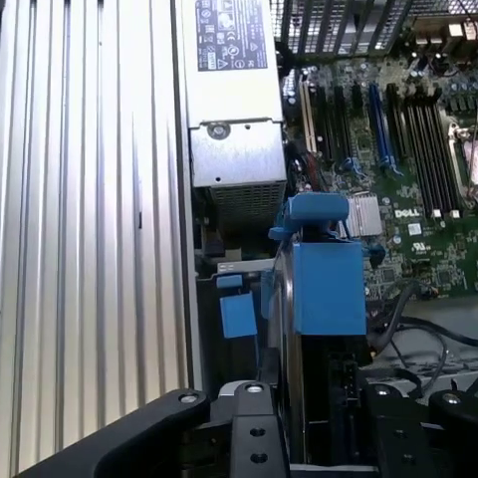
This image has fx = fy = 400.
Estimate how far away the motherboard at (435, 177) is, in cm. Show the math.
Real size ~ 27.8 cm
Edges: (424, 52), (446, 295)
Apparent size = sqrt((446 - 424)**2 + (295 - 52)**2) = 244 px
Depth = focal length * real size / apparent size = 400 * 27.8 / 244 = 45.6 cm
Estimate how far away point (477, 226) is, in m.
0.421
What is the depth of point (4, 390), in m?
0.371
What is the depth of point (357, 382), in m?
0.119
